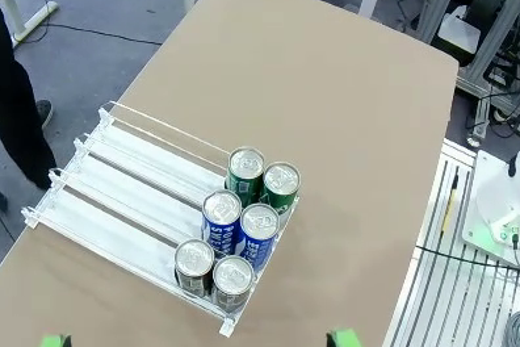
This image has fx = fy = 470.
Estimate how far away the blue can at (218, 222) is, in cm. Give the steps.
Real span ≈ 4.4 cm
Edge pixels: (204, 222), (238, 222)
Span in the image = 238 - 204 = 34 px
Depth = focal length · real span / span in the image = 470 · 4.4 / 34 = 60.8 cm
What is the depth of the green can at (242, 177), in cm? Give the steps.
Real span ≈ 4.7 cm
Edge pixels: (227, 176), (262, 179)
Span in the image = √((262 - 227)² + (179 - 176)²) = 35 px
Depth = focal length · real span / span in the image = 470 · 4.7 / 35 = 63.1 cm
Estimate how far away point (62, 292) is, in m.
0.701
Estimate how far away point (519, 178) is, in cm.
77.7
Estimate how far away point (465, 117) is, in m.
1.959
